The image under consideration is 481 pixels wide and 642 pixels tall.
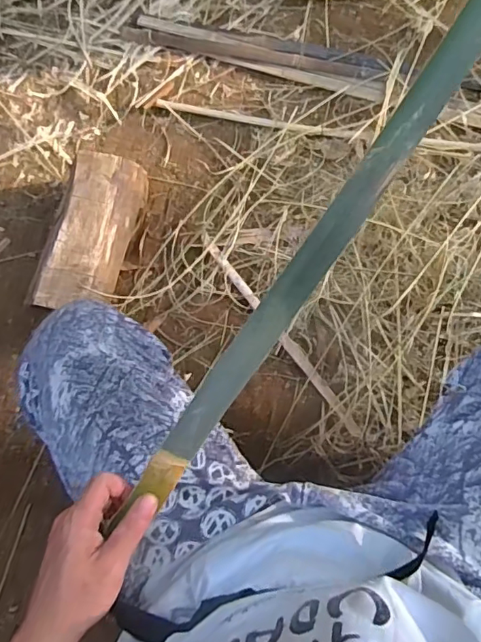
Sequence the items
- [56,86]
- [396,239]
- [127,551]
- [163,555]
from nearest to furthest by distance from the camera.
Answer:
[127,551] < [163,555] < [396,239] < [56,86]

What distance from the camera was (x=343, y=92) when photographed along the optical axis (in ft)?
3.174

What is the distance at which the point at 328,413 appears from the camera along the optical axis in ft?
2.744

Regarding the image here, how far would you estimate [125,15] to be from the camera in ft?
3.528

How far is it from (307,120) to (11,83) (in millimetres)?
635

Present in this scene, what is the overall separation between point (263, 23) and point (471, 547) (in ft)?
3.403

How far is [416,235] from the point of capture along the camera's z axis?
849mm

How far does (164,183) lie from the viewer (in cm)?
99.7

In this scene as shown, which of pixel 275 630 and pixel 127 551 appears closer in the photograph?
pixel 275 630

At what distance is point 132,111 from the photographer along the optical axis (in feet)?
3.407

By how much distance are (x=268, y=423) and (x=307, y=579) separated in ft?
1.255

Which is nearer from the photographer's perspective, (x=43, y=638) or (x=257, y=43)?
(x=43, y=638)

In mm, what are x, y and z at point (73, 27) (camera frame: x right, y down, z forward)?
(-352, -634, 1090)

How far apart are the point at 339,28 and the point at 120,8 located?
0.473 meters

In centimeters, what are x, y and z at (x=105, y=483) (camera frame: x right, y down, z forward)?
(-11.6, 14.2, 48.4)

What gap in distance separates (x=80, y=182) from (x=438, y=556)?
768 millimetres

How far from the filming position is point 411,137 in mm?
385

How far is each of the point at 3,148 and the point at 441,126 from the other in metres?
0.883

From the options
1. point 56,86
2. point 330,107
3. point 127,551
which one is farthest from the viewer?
point 56,86

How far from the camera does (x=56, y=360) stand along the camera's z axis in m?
0.619

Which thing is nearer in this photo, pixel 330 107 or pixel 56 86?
pixel 330 107

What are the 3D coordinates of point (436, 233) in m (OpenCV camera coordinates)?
(0.353, -0.158, 0.852)

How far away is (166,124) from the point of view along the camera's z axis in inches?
39.87
